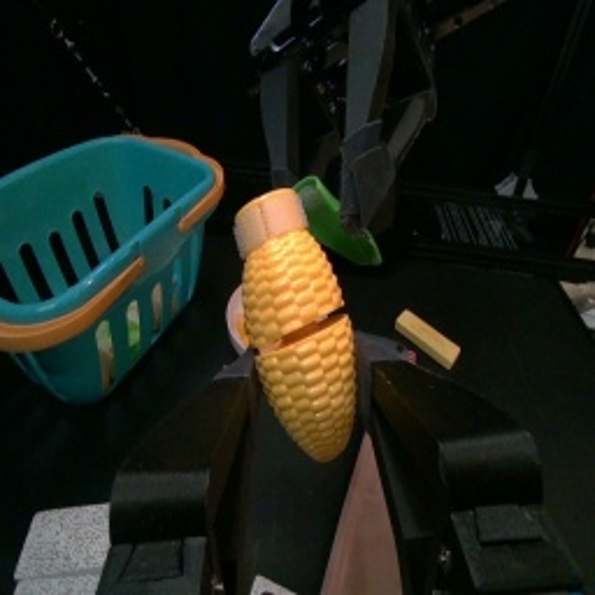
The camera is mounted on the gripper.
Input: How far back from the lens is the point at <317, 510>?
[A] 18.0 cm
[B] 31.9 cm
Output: B
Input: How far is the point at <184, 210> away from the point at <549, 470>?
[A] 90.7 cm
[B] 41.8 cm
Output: B
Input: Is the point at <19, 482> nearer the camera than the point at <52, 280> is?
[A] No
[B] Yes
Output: B
